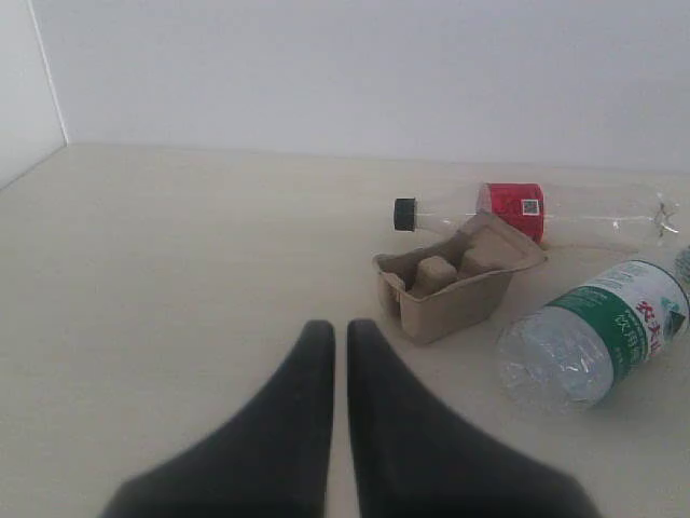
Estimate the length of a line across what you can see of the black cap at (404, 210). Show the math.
Real size ~ 3.1 cm
Edge pixels: (404, 199), (404, 230)
Apparent size = 230 - 199 = 31 px
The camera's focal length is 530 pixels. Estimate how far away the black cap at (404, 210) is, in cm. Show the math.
Depth = focal length * real size / apparent size = 530 * 3.1 / 31 = 53.0 cm
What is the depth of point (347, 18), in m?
0.601
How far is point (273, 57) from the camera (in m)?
0.634
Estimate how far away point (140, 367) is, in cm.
37.8
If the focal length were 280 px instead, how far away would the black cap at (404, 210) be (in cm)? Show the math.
Depth = focal length * real size / apparent size = 280 * 3.1 / 31 = 28.0 cm
